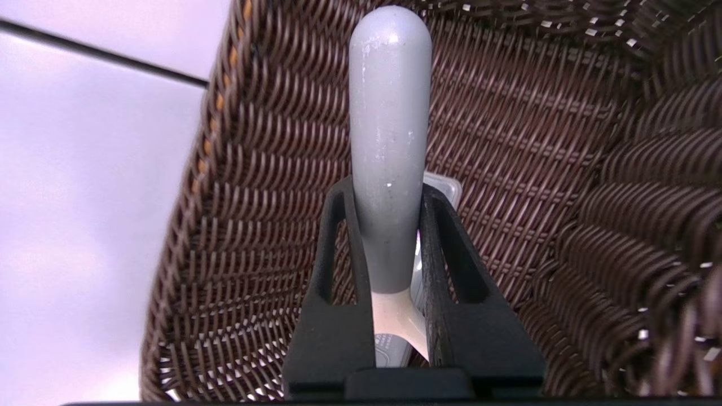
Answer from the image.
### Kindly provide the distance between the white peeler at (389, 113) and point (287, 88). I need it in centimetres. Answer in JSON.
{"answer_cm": 10.0}

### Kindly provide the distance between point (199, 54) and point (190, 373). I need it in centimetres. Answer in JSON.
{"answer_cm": 17.2}

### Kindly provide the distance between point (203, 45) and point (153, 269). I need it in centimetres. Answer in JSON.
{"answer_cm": 11.5}

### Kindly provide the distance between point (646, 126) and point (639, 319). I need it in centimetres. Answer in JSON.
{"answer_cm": 8.8}

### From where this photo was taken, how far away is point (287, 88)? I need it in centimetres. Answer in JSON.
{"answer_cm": 18.1}

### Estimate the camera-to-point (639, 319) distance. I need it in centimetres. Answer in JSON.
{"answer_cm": 10.9}

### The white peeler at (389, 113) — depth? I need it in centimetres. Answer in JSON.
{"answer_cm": 9.8}

